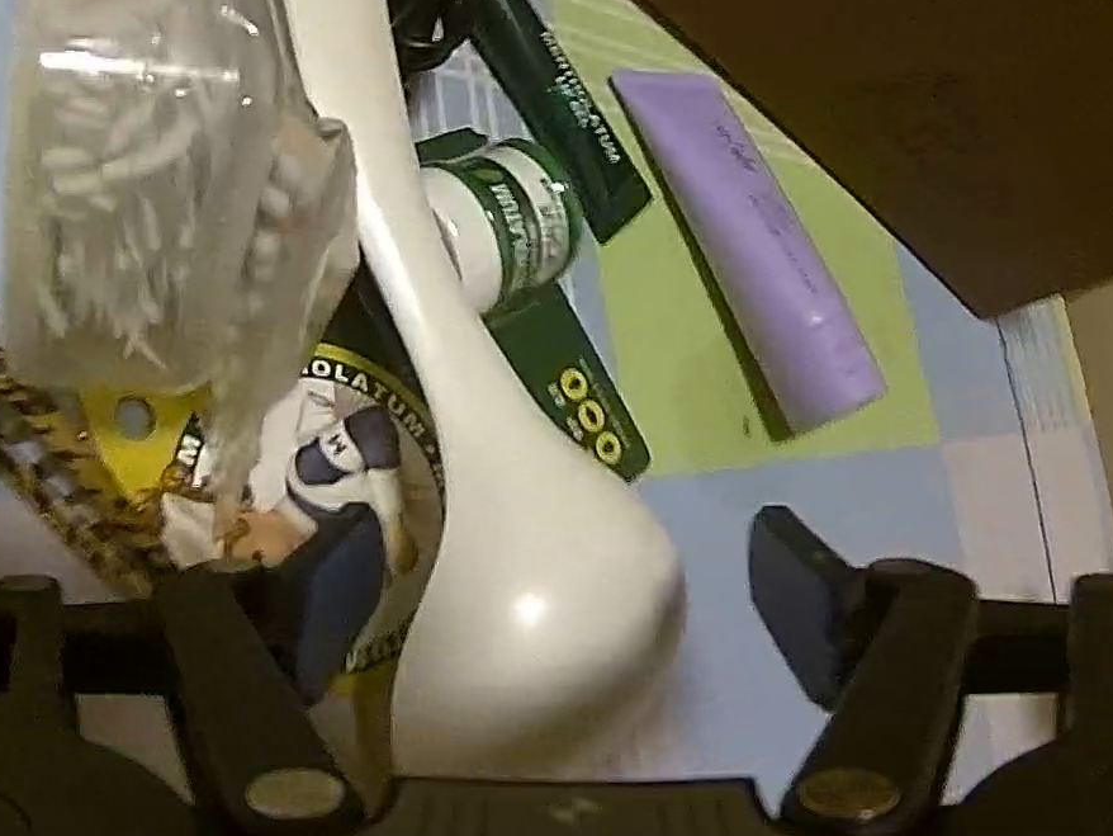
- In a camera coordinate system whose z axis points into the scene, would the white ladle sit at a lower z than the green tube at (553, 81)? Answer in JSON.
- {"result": "yes"}
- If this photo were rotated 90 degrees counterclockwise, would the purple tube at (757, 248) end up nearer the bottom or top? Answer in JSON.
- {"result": "top"}
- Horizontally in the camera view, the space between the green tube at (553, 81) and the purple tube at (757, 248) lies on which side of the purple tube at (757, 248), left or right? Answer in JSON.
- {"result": "left"}
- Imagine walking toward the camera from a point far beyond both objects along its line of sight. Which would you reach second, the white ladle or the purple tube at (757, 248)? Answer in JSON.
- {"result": "the white ladle"}
